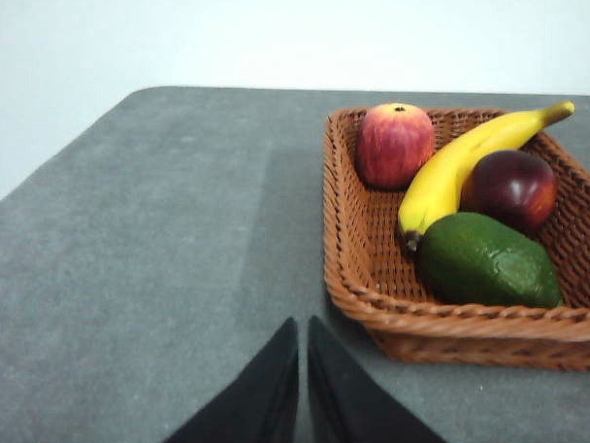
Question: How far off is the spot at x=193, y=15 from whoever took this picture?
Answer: 65.4 centimetres

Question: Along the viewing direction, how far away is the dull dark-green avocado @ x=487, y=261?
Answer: 25.2 centimetres

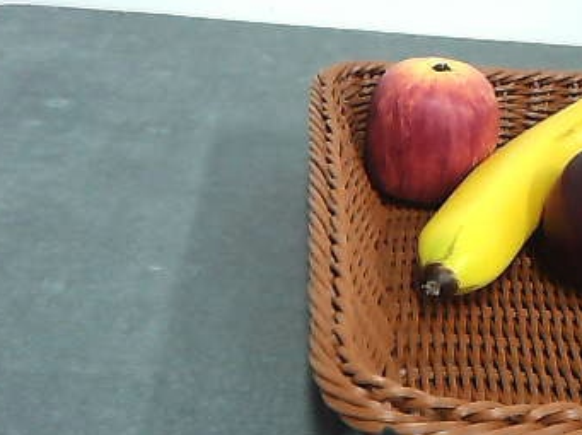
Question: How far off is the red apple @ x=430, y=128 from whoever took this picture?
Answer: 37.9 centimetres

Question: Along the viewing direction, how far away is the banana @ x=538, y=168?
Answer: 36.2 centimetres

